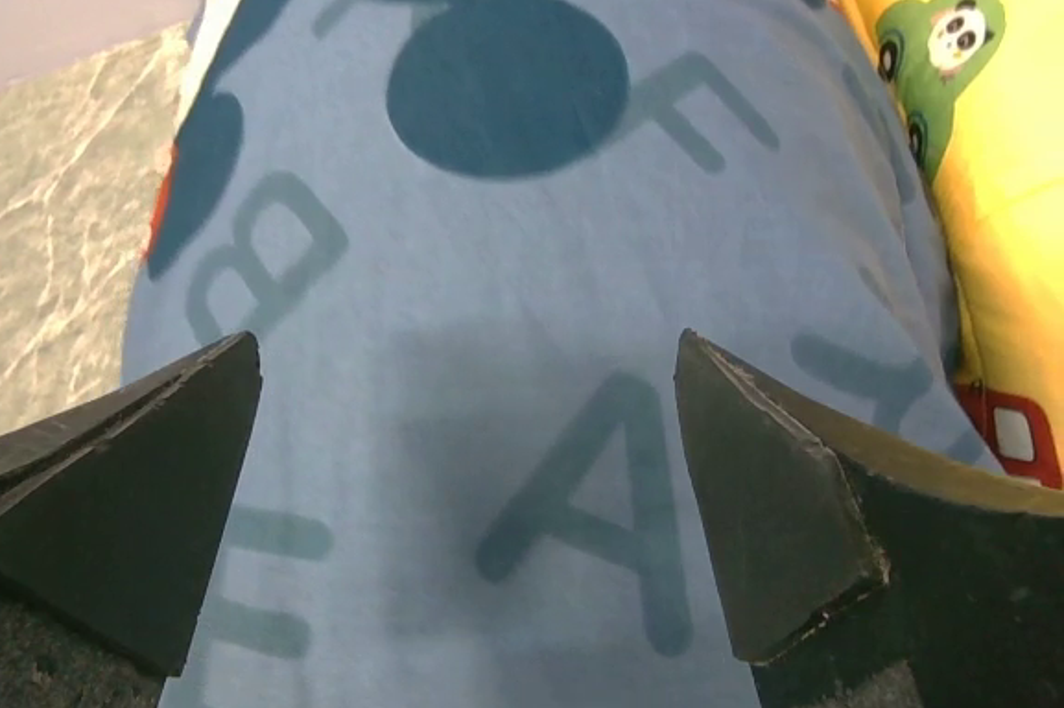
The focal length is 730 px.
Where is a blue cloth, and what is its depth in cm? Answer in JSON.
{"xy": [480, 166], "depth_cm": 20.2}
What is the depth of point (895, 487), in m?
0.072
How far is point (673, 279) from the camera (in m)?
0.185
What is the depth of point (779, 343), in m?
0.183
